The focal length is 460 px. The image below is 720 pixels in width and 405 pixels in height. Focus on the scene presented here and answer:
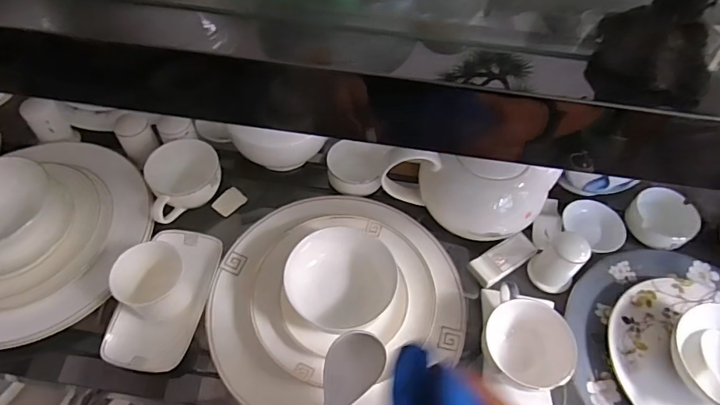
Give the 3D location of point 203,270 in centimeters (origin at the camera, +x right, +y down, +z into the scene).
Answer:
(-18.2, 7.9, 53.1)

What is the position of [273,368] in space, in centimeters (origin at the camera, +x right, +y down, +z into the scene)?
(-9.0, 17.3, 47.5)

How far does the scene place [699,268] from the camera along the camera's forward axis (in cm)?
54.8

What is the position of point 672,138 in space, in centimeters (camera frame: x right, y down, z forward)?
(124.1, -25.5, 180.9)

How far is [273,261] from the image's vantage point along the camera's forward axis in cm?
51.4

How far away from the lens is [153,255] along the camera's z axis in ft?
1.552

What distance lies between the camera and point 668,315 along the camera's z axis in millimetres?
502

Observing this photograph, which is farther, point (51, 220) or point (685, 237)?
point (685, 237)

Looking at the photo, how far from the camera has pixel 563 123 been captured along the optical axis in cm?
55.7

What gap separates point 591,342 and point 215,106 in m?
1.720

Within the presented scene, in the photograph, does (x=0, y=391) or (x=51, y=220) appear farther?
(x=0, y=391)

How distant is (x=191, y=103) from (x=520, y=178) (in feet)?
5.522

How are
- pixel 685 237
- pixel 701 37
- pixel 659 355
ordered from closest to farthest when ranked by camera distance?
pixel 701 37
pixel 659 355
pixel 685 237

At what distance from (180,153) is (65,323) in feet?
0.733

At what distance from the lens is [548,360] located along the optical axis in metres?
0.451

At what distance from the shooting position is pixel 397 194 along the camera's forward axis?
551mm

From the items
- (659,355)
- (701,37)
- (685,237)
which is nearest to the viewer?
(701,37)

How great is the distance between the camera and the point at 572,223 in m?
0.576

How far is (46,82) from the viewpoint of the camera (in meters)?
1.844

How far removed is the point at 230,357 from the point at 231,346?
0.013 metres

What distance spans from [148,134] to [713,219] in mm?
739

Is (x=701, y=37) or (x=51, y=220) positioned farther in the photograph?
(x=51, y=220)

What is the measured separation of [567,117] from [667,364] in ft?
0.951
